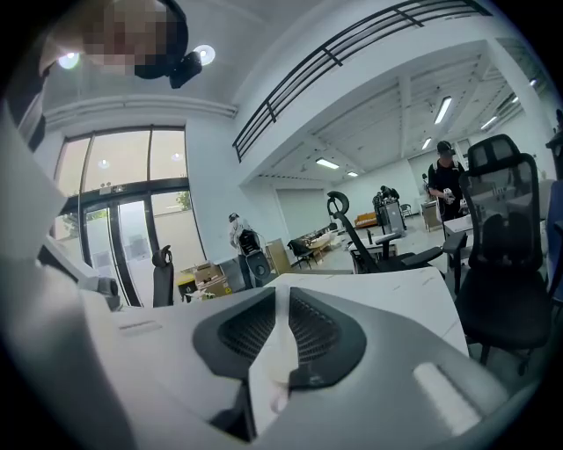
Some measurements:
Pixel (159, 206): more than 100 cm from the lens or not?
yes

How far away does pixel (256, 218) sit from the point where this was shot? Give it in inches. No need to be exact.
approx. 132 in

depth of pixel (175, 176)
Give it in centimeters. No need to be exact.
approx. 245 cm

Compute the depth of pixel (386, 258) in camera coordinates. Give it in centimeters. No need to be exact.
approx. 99 cm

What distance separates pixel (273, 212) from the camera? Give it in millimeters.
approx. 3771 mm

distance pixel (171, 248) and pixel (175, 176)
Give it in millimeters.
approx. 1613 mm

